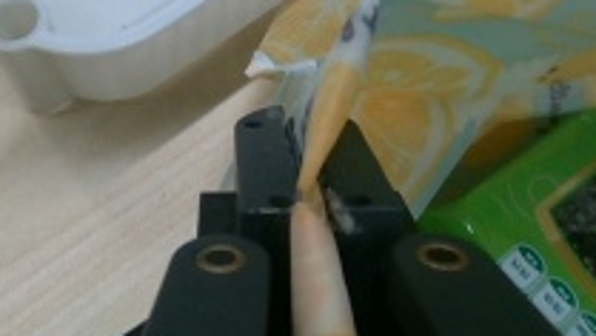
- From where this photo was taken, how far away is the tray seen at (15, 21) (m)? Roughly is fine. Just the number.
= 0.15
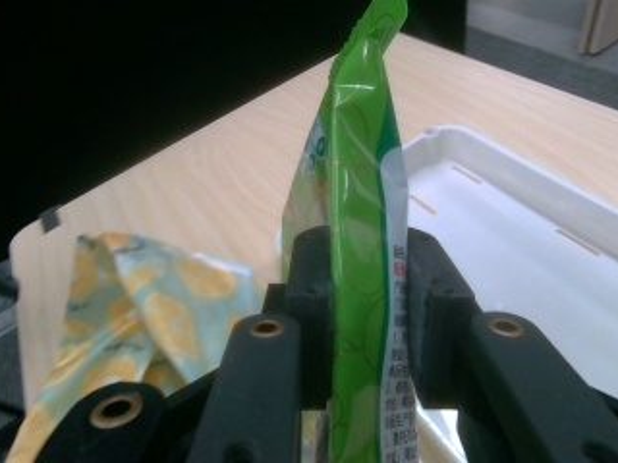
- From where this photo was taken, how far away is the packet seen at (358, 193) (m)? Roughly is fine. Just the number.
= 0.08
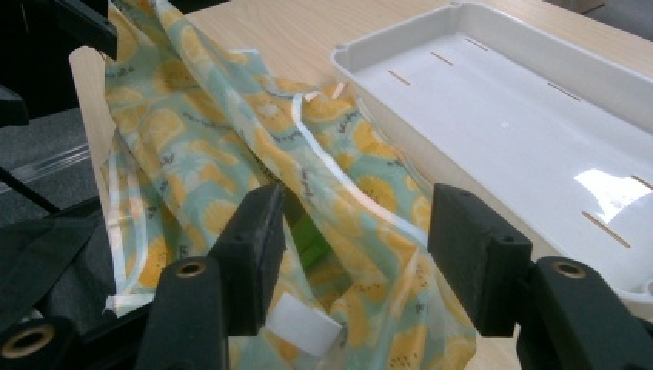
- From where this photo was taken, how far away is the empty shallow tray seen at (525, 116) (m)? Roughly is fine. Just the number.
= 0.32
